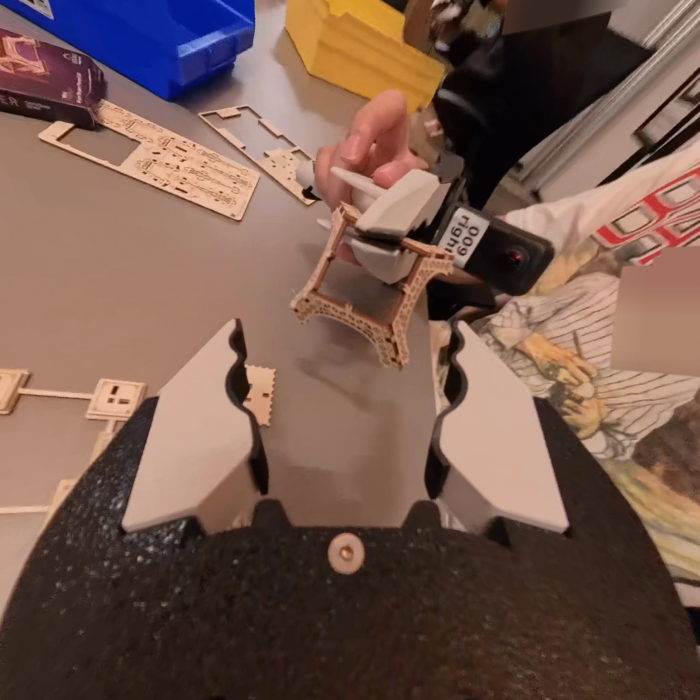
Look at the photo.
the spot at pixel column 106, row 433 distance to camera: 0.176m
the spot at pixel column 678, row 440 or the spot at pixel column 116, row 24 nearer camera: the spot at pixel column 678, row 440
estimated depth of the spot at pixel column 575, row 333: 0.274m
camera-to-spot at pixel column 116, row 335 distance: 0.205m
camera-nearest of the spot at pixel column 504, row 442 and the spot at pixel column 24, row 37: the spot at pixel column 504, row 442
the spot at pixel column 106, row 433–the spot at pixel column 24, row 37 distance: 0.380m
